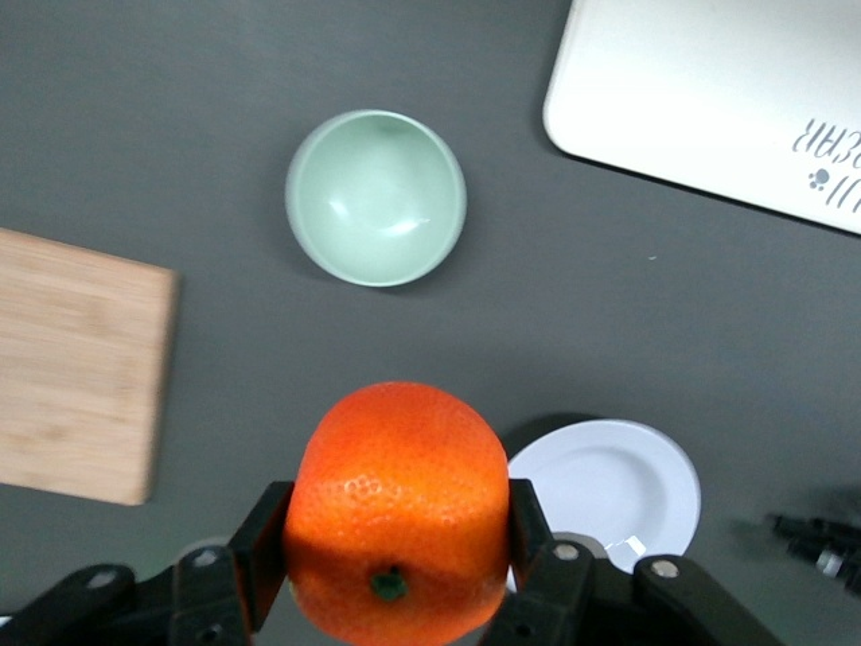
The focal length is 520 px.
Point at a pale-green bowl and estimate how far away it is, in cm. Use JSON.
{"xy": [374, 191], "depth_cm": 44.8}
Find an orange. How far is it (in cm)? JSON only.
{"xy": [396, 528], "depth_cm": 12.1}
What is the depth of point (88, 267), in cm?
44.4
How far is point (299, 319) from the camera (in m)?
0.481
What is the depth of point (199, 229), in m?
0.456
